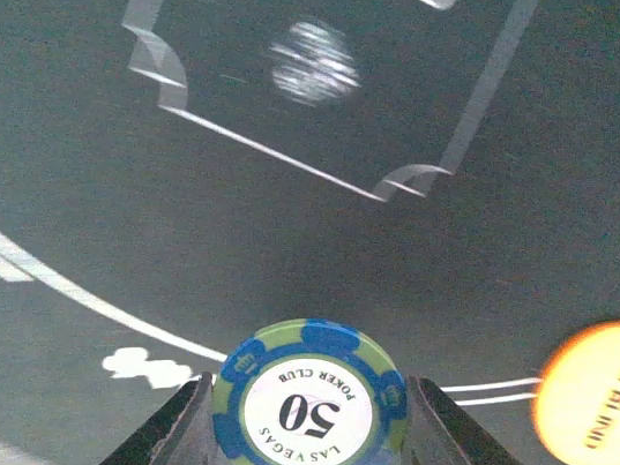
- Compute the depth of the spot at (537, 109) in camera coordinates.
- It's roughly 122mm from the lens.
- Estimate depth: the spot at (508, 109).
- It's roughly 121mm from the lens.
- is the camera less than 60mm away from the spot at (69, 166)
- Nope.
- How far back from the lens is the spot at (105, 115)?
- Roughly 109mm from the viewpoint.
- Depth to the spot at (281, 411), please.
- Depth: 85mm.
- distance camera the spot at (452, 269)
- Somewhere near 127mm.
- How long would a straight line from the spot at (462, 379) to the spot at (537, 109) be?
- Roughly 79mm.
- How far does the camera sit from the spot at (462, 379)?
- Somewhere near 134mm.
